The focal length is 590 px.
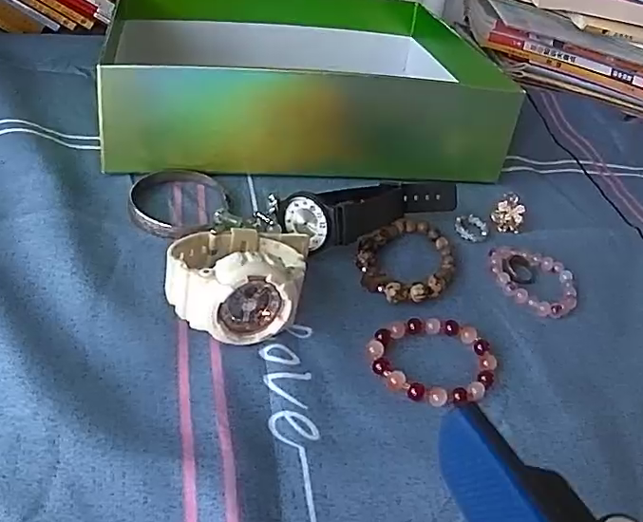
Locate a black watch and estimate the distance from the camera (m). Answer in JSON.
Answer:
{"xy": [350, 212], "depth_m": 0.303}

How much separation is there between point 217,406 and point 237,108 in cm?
18.0

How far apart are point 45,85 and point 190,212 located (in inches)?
8.23

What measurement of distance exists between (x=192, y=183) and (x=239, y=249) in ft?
0.277

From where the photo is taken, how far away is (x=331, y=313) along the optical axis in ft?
0.918

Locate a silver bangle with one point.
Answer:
(165, 202)

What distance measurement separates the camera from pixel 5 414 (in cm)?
19.8

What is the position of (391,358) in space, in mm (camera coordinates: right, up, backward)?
(33, -44, -266)

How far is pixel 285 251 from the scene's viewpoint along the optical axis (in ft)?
0.928

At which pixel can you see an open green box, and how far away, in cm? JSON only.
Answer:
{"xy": [308, 115], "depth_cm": 34.2}

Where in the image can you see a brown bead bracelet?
(405, 262)

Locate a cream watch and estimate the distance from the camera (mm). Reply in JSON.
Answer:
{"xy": [234, 286], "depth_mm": 235}

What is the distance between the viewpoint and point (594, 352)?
0.958 feet

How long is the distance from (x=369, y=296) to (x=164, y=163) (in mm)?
150

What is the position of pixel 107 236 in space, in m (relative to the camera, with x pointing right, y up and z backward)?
(-0.113, 0.013, -0.295)

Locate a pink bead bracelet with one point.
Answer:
(533, 281)

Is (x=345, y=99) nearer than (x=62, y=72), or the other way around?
(x=345, y=99)

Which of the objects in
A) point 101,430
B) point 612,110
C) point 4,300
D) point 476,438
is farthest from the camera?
point 612,110

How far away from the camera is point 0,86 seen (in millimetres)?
400

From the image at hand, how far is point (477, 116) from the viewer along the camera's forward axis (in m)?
0.368

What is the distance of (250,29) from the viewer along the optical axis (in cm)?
48.9

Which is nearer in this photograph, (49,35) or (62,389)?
(62,389)

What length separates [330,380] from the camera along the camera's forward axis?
0.819 feet
